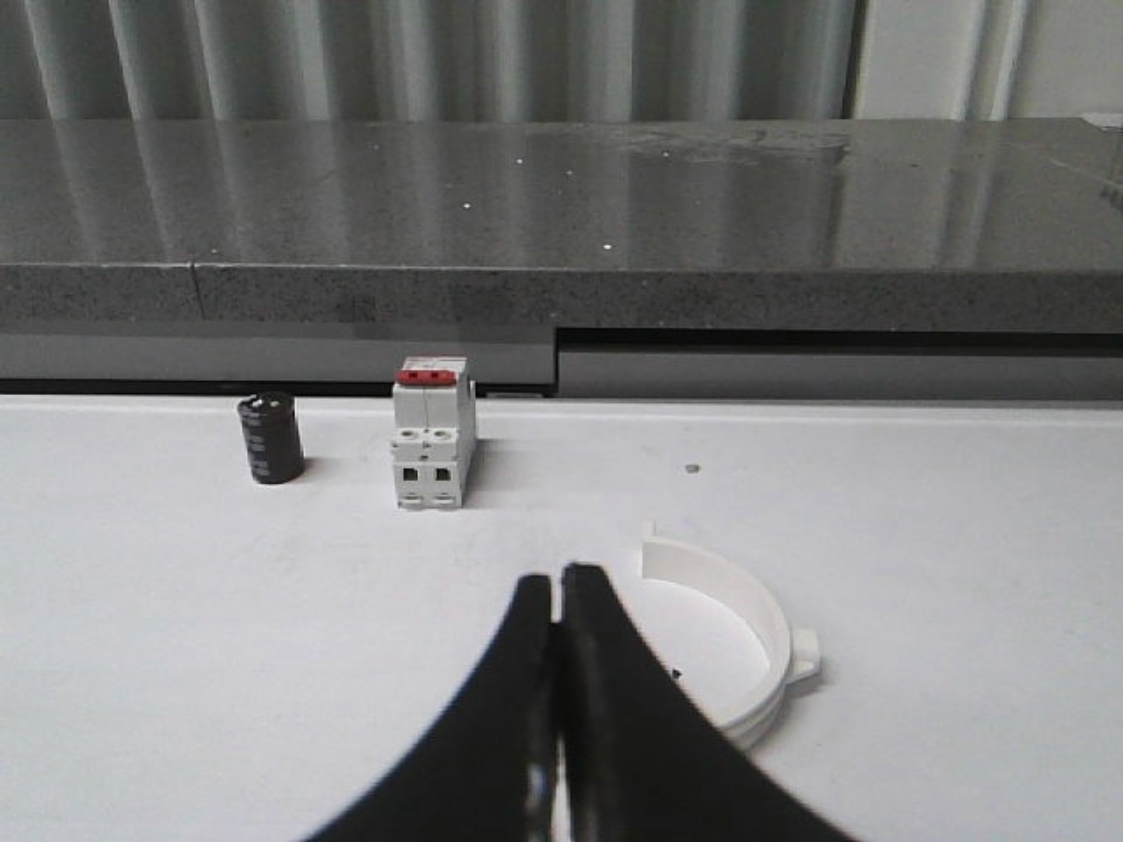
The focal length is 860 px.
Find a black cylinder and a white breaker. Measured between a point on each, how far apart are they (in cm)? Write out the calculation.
Black cylinder: pixel (269, 437), depth ≈ 48.4 cm
White breaker: pixel (434, 444), depth ≈ 46.0 cm
Difference in the image plane ≈ 9.5 cm
Depth difference = 48.4 − 46.0 = 2.4 cm
Straight-line distance = √(difference in the image plane² + depth difference²) = √(9.5² + 2.4²) = 9.8 cm
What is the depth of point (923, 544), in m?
0.442
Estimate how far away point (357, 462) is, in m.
0.522
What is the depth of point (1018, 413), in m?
0.567
